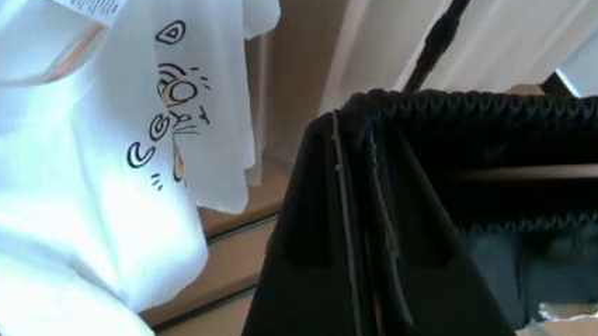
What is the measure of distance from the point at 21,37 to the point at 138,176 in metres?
0.23

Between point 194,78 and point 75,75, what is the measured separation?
24.6 centimetres

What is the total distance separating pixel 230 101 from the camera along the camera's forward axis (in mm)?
650

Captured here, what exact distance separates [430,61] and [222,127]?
310 millimetres

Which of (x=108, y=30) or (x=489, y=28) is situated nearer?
(x=108, y=30)

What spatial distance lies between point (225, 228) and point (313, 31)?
0.64 meters

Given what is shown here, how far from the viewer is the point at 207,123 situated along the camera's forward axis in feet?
2.13

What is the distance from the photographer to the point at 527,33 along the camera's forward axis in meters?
1.24

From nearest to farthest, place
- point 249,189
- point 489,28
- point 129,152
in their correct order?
1. point 129,152
2. point 489,28
3. point 249,189

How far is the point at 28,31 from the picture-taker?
270mm

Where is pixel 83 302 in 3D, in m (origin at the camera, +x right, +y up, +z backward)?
(-0.177, -0.111, -0.390)

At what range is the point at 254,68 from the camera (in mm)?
786

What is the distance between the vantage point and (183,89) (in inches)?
22.86

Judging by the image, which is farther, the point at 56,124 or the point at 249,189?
the point at 249,189

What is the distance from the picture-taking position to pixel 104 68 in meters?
0.35

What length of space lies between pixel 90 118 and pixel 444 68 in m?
1.01

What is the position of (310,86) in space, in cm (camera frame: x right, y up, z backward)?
(3.0, 18.1, -100.3)

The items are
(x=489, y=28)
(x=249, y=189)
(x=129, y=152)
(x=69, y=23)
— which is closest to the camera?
(x=69, y=23)

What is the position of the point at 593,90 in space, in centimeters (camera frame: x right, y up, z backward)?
(98.5, 25.8, -146.8)

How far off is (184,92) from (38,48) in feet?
1.01

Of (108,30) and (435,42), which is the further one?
(435,42)

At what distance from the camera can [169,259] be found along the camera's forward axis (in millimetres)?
703

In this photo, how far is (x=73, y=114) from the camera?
13.05 inches
